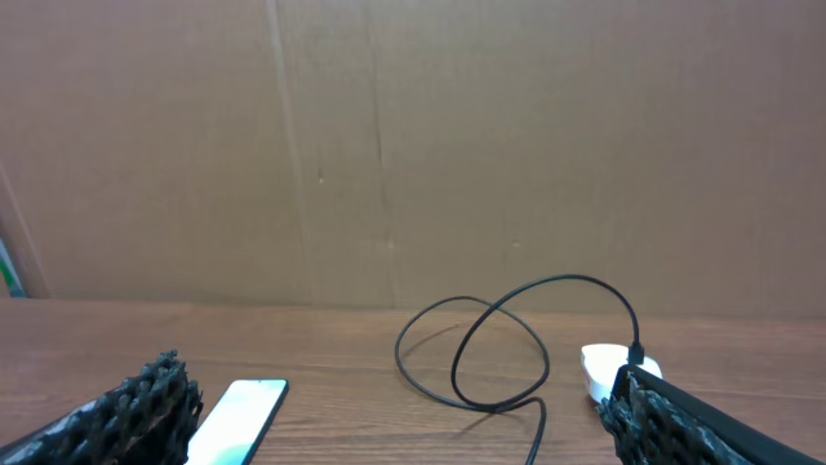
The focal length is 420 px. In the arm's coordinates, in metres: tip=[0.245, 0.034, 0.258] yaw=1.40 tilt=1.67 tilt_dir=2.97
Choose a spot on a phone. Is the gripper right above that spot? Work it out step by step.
Phone: at (225, 441)
Going straight down, the gripper lands: below the picture
Error right in the picture: about -0.215 m
Error up in the picture: about 0.258 m
Picture right, in the arm's axes = (cos(yaw), sin(yaw)) = (cos(1.40), sin(1.40)) = (0.170, 0.985)
Picture up, in the arm's axes = (-sin(yaw), cos(yaw)) = (-0.985, 0.170)
Move = error right * picture right + error up * picture up = -0.215 * (0.170, 0.985) + 0.258 * (-0.985, 0.170) = (-0.291, -0.168) m
New position = tip + move = (0.245, 0.034) + (-0.291, -0.168) = (-0.046, -0.134) m
Length of the move = sqrt((-0.291)^2 + (-0.168)^2) = 0.336 m
Lined up (within 0.02 m)? 0.336 >= 0.02, so no
